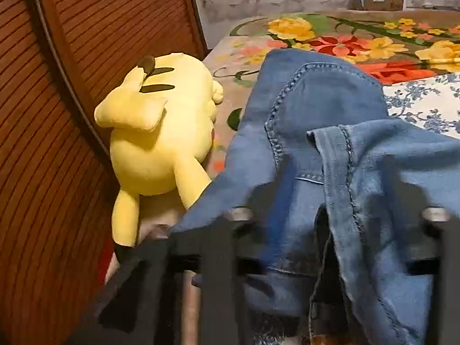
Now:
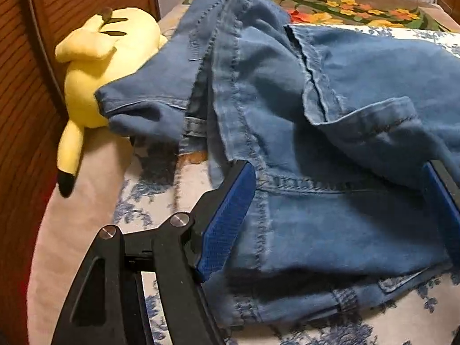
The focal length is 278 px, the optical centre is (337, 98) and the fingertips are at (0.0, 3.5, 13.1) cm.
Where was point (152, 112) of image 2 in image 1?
[265, 287]
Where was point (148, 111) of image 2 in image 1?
[261, 285]
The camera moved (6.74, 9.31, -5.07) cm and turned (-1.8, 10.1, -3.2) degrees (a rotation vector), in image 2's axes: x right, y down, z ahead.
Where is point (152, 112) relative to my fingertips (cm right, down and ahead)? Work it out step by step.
Same point in image 1: (265, 287)
Lens distortion: too large to triangulate
Estimated depth ≈ 17.8 cm
Right of the camera ≈ -14.2 cm
Down from the camera ≈ 1.1 cm
From the fingertips = (right, down, depth) - fingertips = (-14.2, 1.1, 17.8) - (0.0, 3.5, 13.1) = (-14.2, -2.4, 4.7) cm
If I closed now, would that point be between the fingertips? no
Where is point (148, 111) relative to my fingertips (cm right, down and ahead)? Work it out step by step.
Same point in image 1: (261, 285)
Lens distortion: too large to triangulate
Estimated depth ≈ 17.9 cm
Right of the camera ≈ -14.7 cm
Down from the camera ≈ 1.1 cm
From the fingertips = (right, down, depth) - fingertips = (-14.7, 1.1, 17.9) - (0.0, 3.5, 13.1) = (-14.7, -2.4, 4.8) cm
If I closed now, would that point be between the fingertips? no
